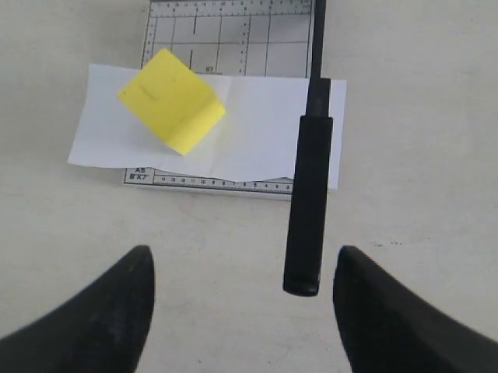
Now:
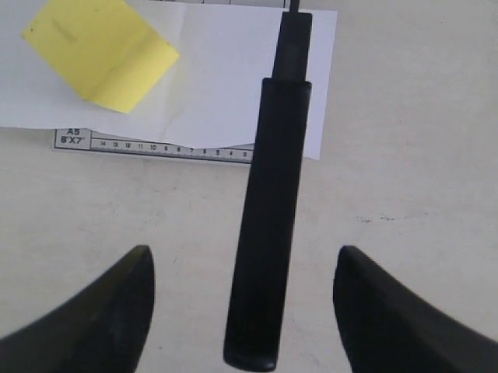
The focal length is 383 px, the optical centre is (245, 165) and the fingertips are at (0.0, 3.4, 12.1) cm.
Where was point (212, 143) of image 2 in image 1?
[250, 178]
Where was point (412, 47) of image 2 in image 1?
[408, 108]
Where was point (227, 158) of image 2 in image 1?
[263, 190]
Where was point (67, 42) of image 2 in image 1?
[151, 101]
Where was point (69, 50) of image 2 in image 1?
[152, 106]
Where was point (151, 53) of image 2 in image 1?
[209, 108]
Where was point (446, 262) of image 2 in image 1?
[450, 280]
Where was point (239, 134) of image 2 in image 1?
[273, 168]
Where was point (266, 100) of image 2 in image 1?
[303, 129]
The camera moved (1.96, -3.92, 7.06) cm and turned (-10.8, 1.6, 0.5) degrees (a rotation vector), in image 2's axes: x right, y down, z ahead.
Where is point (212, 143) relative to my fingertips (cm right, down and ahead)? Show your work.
In image 1: (250, 178)
Lens distortion: small
With the camera's turn undone = (250, 178) rotated by (10.8, -1.6, -0.5) degrees = (239, 105)
Shift in y = 105 - 143 = -38 px
Pixels from centre = 105 - 165 = -60 px
Depth = (focal length × move down - pixels from centre × move ahead) / shift = (383 × (-3.92) - (-60) × 7.06) / (-38) = (-1501.36 - (-423.6)) / (-38) = -1077.76 / (-38) = 28.4 cm
Right of the camera = (x - centre x) × depth / focal length = (212 - 245) × 28.4 / 383 = -2.4 cm
Down from the camera = (y - centre y) × depth / focal length = (143 - 165) × 28.4 / 383 = -1.6 cm
From the fingertips = (right, down, depth) - fingertips = (-2.4, -1.6, 28.4) - (0.0, 3.4, 12.1) = (-2.4, -5.0, 16.3) cm
If I closed now, would that point be between the fingertips? no
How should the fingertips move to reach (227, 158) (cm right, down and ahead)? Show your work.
In image 1: (263, 190)
Lens distortion: small
With the camera's turn undone = (263, 190) rotated by (10.8, -1.6, -0.5) degrees = (252, 117)
Shift in y = 117 - 158 = -41 px
Pixels from centre = 117 - 165 = -48 px
Depth = (focal length × move down - pixels from centre × move ahead) / shift = (383 × (-3.92) - (-48) × 7.06) / (-41) = (-1501.36 - (-338.88)) / (-41) = -1162.48 / (-41) = 28.4 cm
Right of the camera = (x - centre x) × depth / focal length = (227 - 245) × 28.4 / 383 = -1.3 cm
Down from the camera = (y - centre y) × depth / focal length = (158 - 165) × 28.4 / 383 = -0.5 cm
From the fingertips = (right, down, depth) - fingertips = (-1.3, -0.5, 28.4) - (0.0, 3.4, 12.1) = (-1.3, -3.9, 16.3) cm
If I closed now, would that point be between the fingertips? no
